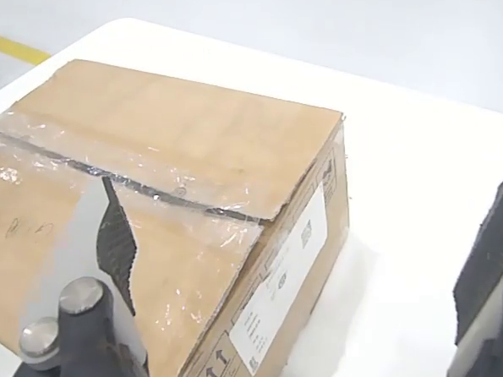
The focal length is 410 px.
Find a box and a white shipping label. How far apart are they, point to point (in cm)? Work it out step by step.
Box: pixel (232, 185), depth ~ 28.2 cm
White shipping label: pixel (270, 303), depth ~ 28.3 cm
Gap across the image ~ 8.6 cm
Depth gap = 28.3 - 28.2 = 0.1 cm
Distance = sqrt(gap across the image**2 + depth gap**2) = sqrt(8.6**2 + 0.1**2) = 8.6 cm
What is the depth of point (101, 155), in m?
0.318
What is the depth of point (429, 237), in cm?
42.1
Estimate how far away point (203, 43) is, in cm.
73.8
